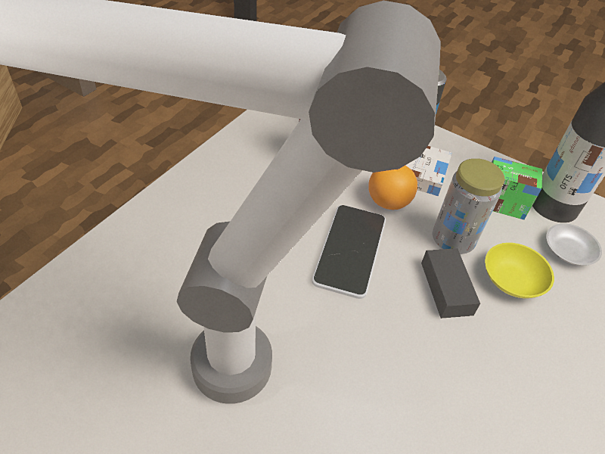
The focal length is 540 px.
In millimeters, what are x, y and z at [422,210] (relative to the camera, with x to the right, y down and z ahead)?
(185, -25, 837)

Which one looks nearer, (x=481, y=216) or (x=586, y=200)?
(x=481, y=216)

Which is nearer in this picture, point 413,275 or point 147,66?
point 147,66

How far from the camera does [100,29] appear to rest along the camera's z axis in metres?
0.34

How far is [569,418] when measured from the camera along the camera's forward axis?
0.63 m

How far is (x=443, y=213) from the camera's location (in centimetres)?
75.1

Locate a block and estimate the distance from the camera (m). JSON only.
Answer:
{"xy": [450, 283], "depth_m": 0.709}

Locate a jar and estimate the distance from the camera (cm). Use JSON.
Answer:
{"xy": [468, 205], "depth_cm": 70.6}

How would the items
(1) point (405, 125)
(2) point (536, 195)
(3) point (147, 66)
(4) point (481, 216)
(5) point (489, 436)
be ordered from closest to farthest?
(1) point (405, 125)
(3) point (147, 66)
(5) point (489, 436)
(4) point (481, 216)
(2) point (536, 195)

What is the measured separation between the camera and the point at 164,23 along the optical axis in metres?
0.34

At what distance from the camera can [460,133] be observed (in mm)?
2184

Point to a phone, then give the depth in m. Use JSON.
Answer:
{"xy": [349, 252], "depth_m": 0.761}

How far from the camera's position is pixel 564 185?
2.605 ft

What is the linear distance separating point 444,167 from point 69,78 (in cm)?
177.2

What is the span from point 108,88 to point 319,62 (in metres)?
2.12

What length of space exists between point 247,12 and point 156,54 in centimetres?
236.9

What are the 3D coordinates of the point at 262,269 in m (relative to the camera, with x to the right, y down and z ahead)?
(-0.033, 0.035, 0.448)

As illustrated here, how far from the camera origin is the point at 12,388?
606 millimetres

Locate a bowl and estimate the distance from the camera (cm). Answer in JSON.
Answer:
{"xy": [519, 270], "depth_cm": 76.7}

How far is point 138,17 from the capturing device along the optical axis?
0.34 metres

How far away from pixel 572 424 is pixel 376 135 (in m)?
0.50
